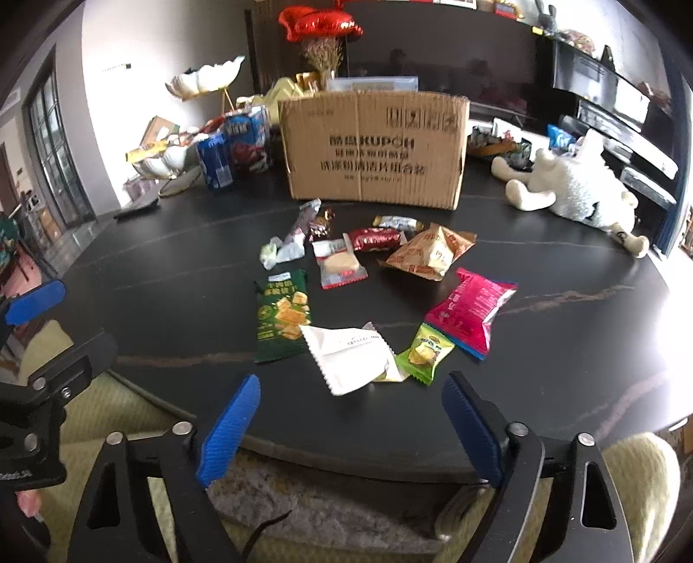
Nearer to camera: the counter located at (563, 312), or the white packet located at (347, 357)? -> The white packet.
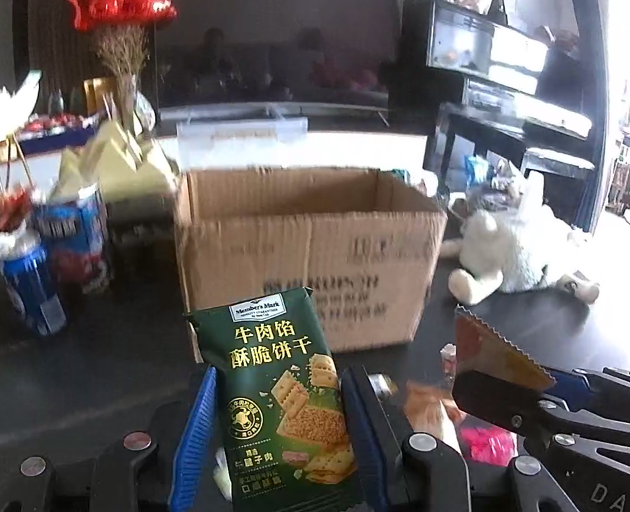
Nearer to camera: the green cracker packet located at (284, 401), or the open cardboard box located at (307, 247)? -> The green cracker packet.
